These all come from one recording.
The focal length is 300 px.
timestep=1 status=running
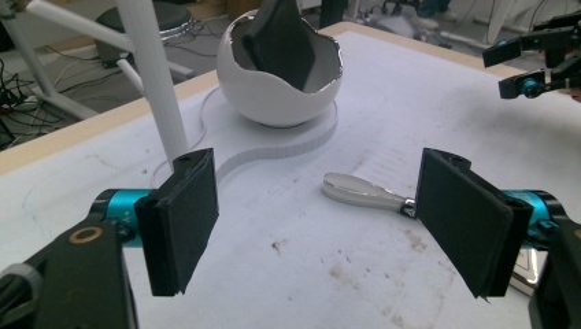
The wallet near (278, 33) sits 0.285 m from the camera.
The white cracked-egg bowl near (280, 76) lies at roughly 0.295 m from the camera.
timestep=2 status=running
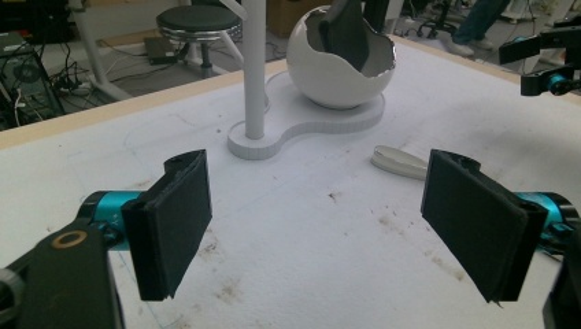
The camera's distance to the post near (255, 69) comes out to 0.274 m.
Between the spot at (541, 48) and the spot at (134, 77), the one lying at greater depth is the spot at (134, 77).
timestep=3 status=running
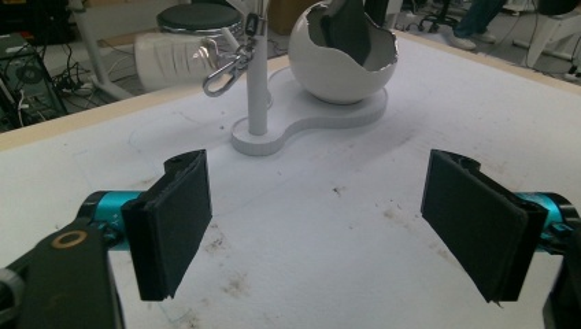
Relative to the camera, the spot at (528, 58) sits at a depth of 2.390 m.
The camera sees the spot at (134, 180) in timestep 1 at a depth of 0.289 m.
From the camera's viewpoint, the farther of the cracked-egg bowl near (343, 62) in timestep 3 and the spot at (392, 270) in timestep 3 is the cracked-egg bowl near (343, 62) in timestep 3.
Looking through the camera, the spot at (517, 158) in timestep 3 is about 0.345 m away.
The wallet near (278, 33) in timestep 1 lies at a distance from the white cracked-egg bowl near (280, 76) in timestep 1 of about 0.039 m.
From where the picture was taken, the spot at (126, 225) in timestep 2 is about 0.067 m away.
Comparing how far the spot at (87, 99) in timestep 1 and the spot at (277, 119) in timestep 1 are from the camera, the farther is the spot at (87, 99) in timestep 1.
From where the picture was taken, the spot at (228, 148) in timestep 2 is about 0.325 m away.
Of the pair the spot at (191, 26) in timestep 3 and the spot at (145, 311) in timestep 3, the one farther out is the spot at (191, 26) in timestep 3.
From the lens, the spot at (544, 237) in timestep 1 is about 0.070 m away.
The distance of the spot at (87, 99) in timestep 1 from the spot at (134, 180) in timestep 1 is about 1.632 m.
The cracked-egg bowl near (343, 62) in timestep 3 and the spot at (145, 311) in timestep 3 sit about 0.283 m from each other.
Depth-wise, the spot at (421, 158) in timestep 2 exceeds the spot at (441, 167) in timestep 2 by 0.248 m.
